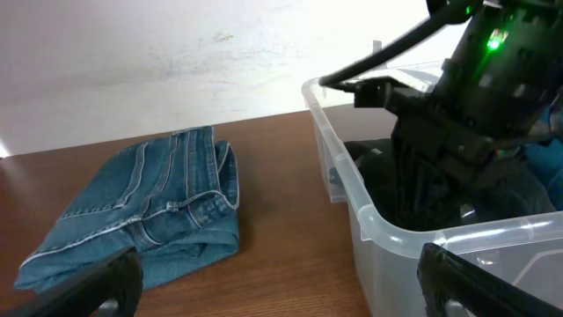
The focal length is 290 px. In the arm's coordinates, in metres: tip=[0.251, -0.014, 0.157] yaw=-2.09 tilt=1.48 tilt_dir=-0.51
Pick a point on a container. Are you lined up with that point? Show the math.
Container: pixel (352, 189)
Spot straight below the gripper: below the picture
Error right in the picture: about 0.040 m
Error up in the picture: about 0.078 m
Picture right, in the arm's axes = (cos(yaw), sin(yaw)) = (cos(-2.09), sin(-2.09)) = (-0.496, -0.868)
Picture up, in the arm's axes = (-sin(yaw), cos(yaw)) = (0.868, -0.496)
Move = error right * picture right + error up * picture up = 0.040 * (-0.496, -0.868) + 0.078 * (0.868, -0.496) = (0.048, -0.073) m
Target = tip + move = (0.251, -0.014) + (0.048, -0.073) = (0.299, -0.087) m
Length of the move = sqrt(0.048^2 + (-0.073)^2) = 0.087 m
Lined up (within 0.02 m)? 0.087 >= 0.02, so no
